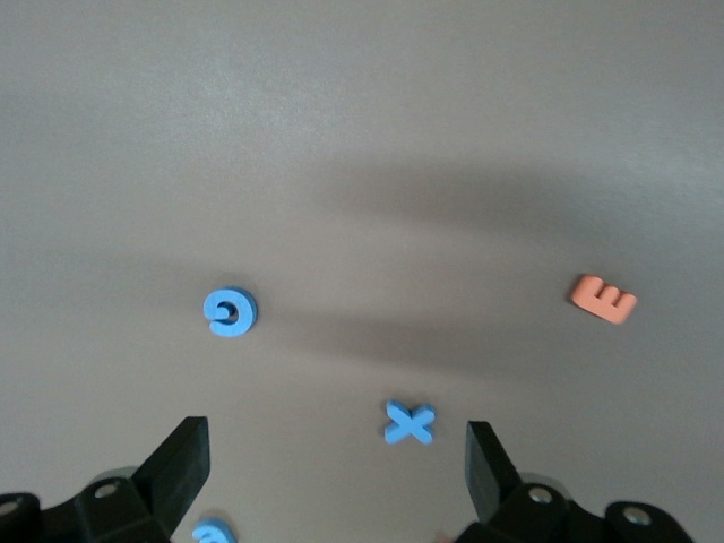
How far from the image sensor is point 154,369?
299 mm

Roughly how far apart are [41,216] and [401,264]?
0.747 ft

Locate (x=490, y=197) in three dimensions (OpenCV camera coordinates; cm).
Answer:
(7.4, -4.7, 25.9)

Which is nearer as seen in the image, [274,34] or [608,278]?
[274,34]

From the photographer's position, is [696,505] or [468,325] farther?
[696,505]

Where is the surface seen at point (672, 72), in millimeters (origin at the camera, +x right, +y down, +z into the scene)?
(167, -111, 237)

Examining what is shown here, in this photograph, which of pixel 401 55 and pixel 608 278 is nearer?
pixel 401 55

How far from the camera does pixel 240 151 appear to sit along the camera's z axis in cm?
25.8

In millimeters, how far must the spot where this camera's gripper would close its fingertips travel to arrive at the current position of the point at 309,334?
128

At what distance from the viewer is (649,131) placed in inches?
9.66

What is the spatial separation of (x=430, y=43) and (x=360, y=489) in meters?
0.296

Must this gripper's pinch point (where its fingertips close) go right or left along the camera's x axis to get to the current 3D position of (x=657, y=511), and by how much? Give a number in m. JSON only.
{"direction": "right", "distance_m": 0.075}

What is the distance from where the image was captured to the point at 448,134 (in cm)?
25.0

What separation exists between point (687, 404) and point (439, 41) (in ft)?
0.918

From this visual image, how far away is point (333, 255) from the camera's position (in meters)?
0.272

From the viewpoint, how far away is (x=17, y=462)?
0.324 m

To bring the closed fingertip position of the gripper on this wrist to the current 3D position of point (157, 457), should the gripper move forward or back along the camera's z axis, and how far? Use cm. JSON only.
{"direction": "back", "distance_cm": 4.3}

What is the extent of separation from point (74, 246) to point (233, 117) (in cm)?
13.4

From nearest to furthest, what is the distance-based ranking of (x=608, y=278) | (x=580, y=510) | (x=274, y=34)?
1. (x=580, y=510)
2. (x=274, y=34)
3. (x=608, y=278)

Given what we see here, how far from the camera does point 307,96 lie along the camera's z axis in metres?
0.248

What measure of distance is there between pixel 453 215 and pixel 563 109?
3.32 inches

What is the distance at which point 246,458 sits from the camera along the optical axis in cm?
31.5

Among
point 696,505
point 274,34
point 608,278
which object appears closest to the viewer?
point 274,34

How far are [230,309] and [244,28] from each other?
164mm

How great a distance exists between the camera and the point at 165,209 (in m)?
0.269

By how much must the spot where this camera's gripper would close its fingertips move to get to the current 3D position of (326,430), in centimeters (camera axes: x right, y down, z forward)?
(-1.7, 4.5, 14.2)

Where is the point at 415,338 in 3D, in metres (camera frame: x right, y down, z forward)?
(0.033, 0.040, 0.285)
